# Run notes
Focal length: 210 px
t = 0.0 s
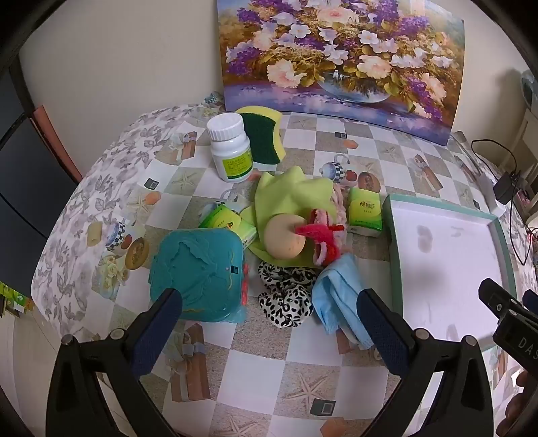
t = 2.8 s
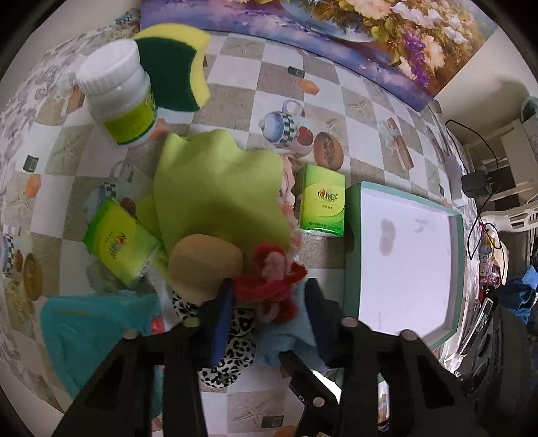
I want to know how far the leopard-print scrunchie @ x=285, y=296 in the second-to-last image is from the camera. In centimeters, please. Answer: 18.6cm
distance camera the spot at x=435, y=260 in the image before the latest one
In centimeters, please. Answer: 22.1cm
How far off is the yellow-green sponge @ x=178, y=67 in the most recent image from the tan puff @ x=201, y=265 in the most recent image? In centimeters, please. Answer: 15.6cm
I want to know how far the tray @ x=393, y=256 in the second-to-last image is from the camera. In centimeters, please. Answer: 21.9cm
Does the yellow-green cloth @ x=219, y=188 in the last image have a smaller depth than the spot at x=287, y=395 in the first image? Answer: yes
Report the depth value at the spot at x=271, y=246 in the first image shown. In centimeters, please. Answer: 21.1cm
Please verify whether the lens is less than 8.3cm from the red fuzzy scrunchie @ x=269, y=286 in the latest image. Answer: no
